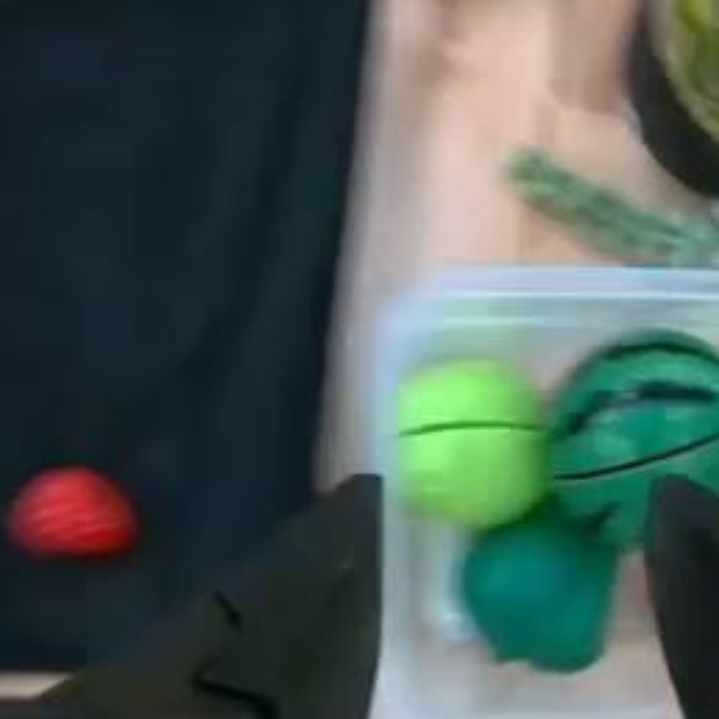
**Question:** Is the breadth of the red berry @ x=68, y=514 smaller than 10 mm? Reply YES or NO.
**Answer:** NO.

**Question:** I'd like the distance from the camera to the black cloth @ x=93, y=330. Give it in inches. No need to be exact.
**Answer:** Approx. 11 in.

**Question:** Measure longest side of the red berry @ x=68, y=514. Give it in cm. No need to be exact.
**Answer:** Approx. 4 cm.

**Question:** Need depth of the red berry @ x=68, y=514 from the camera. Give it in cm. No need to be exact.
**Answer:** Approx. 26 cm.

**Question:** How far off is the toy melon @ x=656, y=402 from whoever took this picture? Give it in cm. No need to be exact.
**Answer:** Approx. 24 cm.

